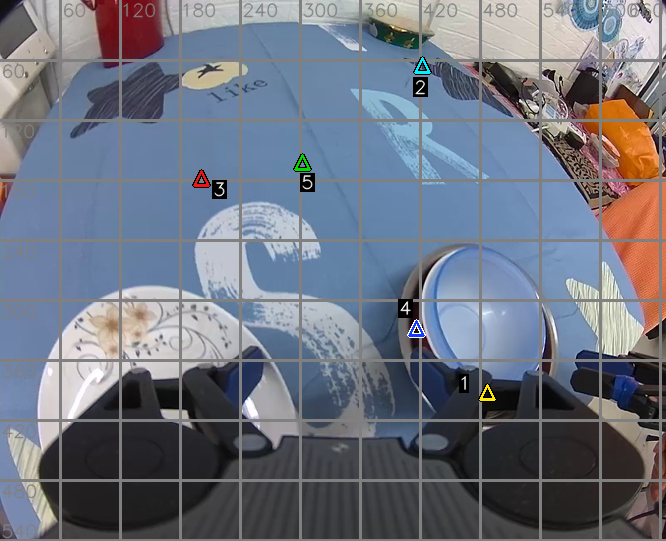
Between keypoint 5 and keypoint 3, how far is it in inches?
about 4.1 inches
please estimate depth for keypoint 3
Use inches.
about 10.7 inches
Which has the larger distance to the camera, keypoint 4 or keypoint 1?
keypoint 4
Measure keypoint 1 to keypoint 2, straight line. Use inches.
about 25.7 inches
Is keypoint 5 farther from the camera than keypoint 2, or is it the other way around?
keypoint 2
